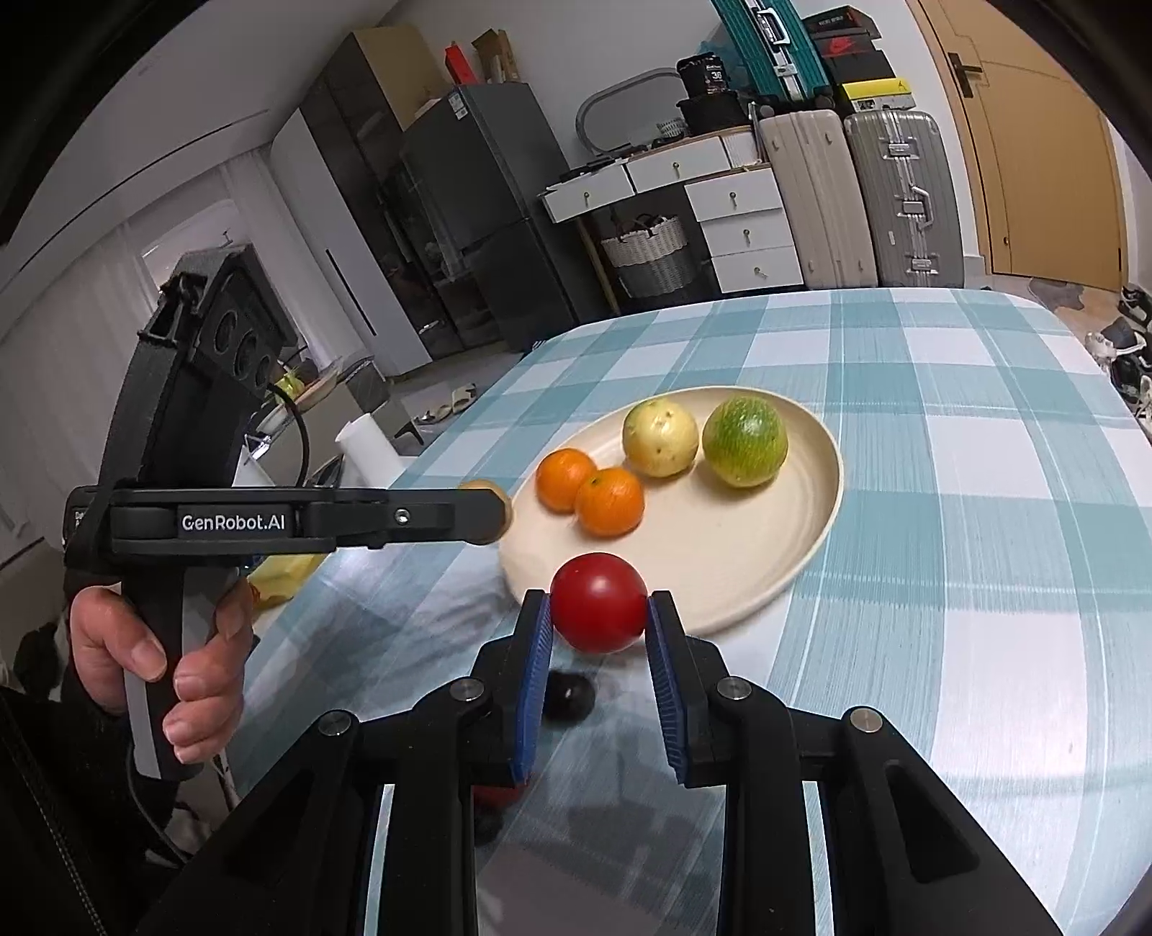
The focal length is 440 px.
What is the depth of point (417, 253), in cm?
219.5
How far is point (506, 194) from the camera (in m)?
1.59
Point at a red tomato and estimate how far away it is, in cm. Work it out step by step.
Location: (597, 601)
Edge pixels: (598, 552), (598, 654)
Size in pixels = 654 - 552 = 102 px
True size ~ 2.8 cm
Depth = focal length * true size / size in pixels = 440 * 2.8 / 102 = 12.1 cm
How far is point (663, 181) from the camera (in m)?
1.33
